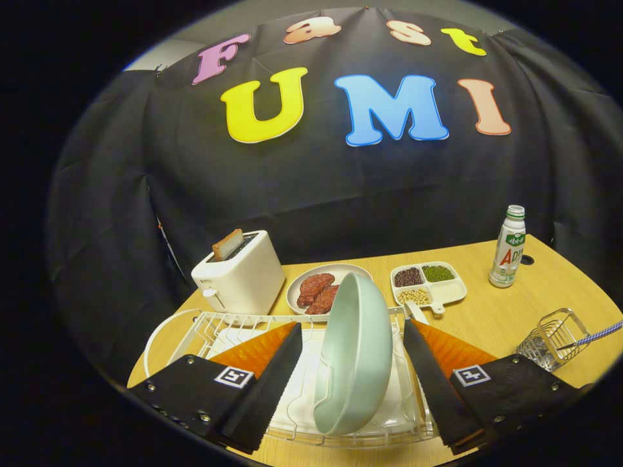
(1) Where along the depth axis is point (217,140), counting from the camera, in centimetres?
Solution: 64.6 centimetres
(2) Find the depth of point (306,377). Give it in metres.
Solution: 0.257 metres
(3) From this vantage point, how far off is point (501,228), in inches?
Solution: 11.4 inches
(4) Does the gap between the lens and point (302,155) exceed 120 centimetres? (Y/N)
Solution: N
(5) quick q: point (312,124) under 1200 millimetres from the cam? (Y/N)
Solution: Y
